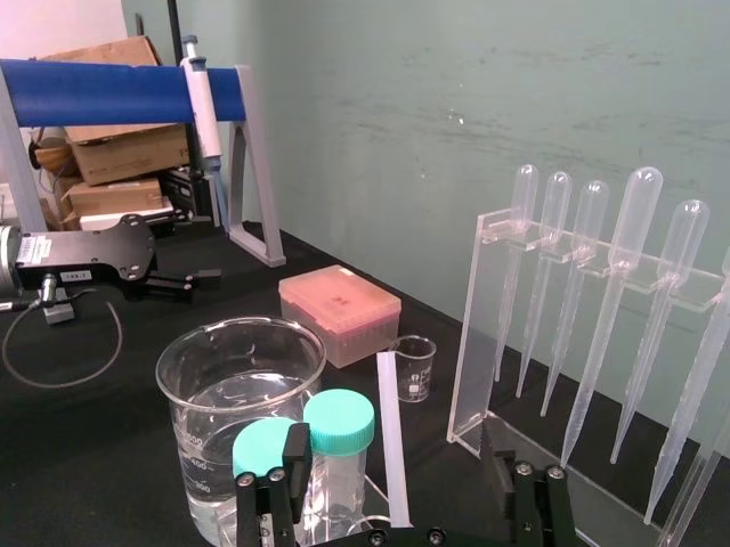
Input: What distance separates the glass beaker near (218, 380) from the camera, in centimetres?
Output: 29.0 centimetres.
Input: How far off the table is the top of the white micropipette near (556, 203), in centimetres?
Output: 21.7 centimetres.
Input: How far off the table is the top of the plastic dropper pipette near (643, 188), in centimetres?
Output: 22.9 centimetres.
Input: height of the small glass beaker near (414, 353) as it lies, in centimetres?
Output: 4.8 centimetres.
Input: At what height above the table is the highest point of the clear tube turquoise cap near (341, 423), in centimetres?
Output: 12.4 centimetres.
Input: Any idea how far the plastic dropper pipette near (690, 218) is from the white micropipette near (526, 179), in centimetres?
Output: 9.0 centimetres.
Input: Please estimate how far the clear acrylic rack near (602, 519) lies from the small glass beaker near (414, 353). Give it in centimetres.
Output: 18.9 centimetres.
